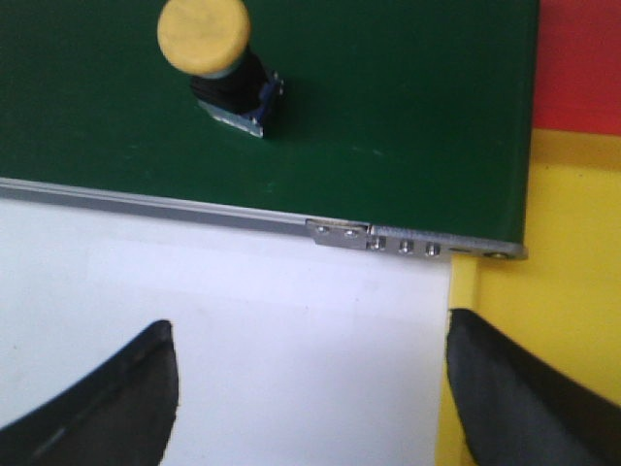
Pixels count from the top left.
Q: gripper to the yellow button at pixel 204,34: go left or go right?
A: left
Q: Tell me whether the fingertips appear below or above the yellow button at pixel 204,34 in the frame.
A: below
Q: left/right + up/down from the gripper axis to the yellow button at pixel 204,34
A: 0.044 m to the left, 0.073 m up
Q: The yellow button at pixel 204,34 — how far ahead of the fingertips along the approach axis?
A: 0.105 m
